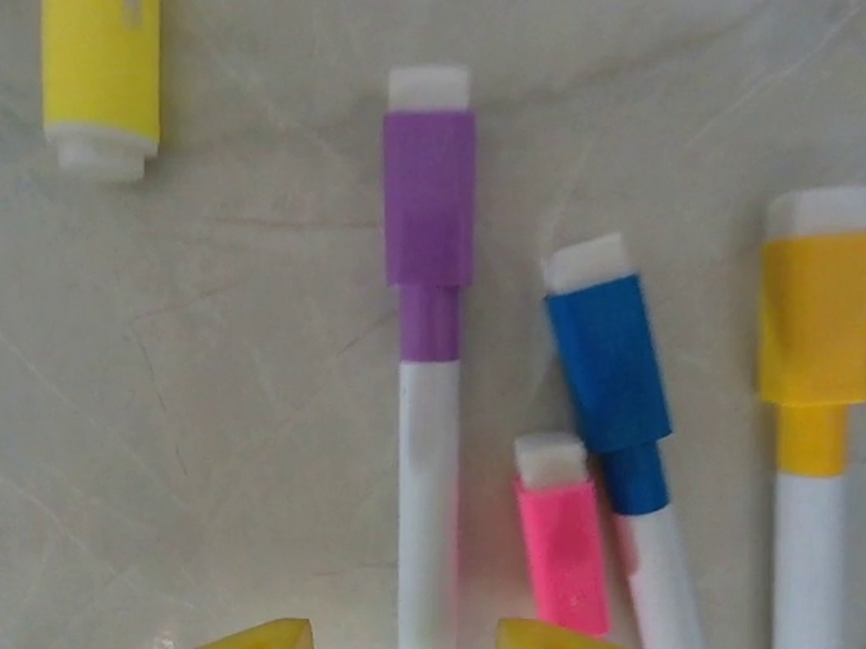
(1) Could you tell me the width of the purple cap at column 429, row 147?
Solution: 0.012 m
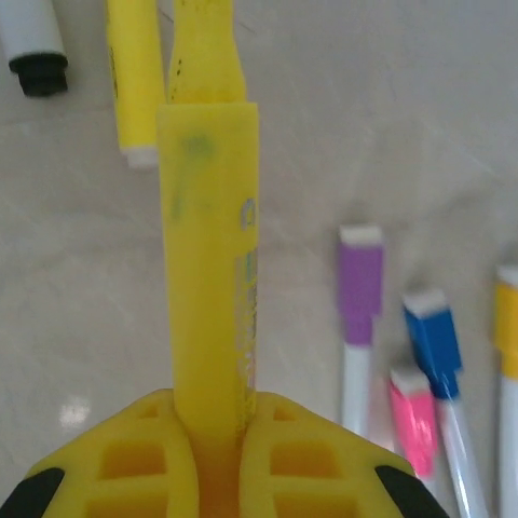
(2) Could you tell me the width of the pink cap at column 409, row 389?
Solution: 0.013 m
